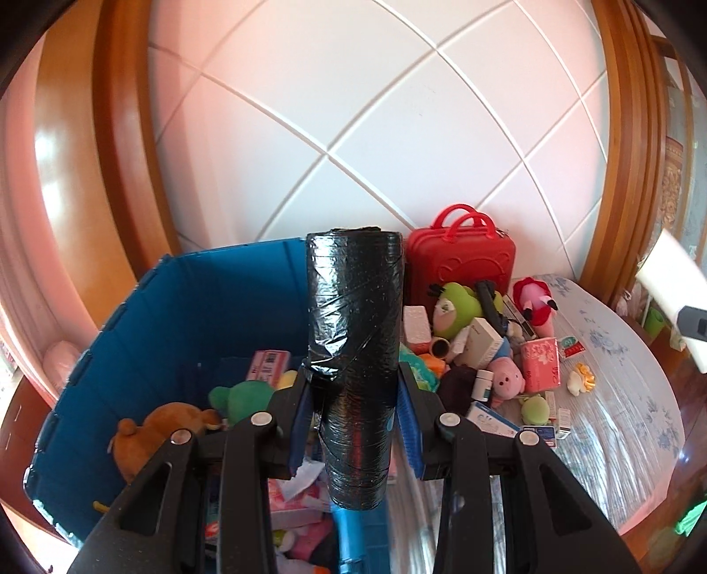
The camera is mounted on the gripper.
Could you estimate how far the black roll near <355, 353> is from the camera in m? Leave out the unit.
0.097
Could you estimate how far the brown plush near <154, 428> is from the camera in m? Leave out the unit.
0.282
Could you estimate how far the green plush near <241, 398> is from the camera in m? Leave out the unit.
0.364
Could you estimate how far the blue crate near <176, 305> is from the camera in m? Leave out the unit.
0.490
Could you estimate how far point <324, 348> is from the camera in m? Leave out the unit.
0.099
Could you estimate how far point <526, 408> is from the camera in m? Leave out the unit.
0.440
